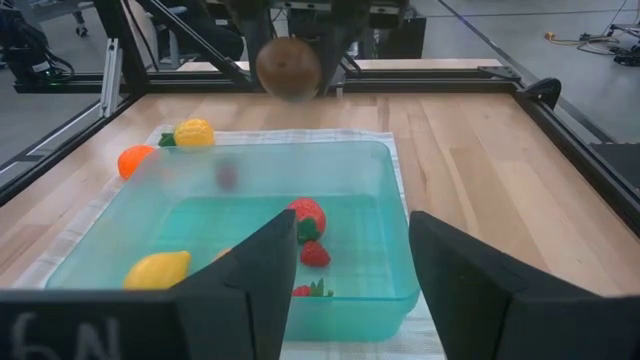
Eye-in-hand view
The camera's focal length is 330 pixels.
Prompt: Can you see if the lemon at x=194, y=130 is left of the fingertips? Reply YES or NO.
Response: YES

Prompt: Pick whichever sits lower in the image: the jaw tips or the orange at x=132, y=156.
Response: the jaw tips

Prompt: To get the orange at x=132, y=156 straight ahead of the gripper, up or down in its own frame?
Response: down

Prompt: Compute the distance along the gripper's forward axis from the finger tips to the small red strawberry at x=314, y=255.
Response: 15.3 cm

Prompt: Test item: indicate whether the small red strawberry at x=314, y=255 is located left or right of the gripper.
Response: left

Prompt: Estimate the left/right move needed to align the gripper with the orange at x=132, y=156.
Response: 24.2 cm left

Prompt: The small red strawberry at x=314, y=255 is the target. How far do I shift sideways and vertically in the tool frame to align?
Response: 1.4 cm left, 11.0 cm down

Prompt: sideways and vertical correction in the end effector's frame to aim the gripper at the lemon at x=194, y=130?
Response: 17.9 cm left, 3.6 cm down

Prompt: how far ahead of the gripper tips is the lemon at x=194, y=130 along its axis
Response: 33.9 cm

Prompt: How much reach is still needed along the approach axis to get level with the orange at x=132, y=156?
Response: 28.9 cm

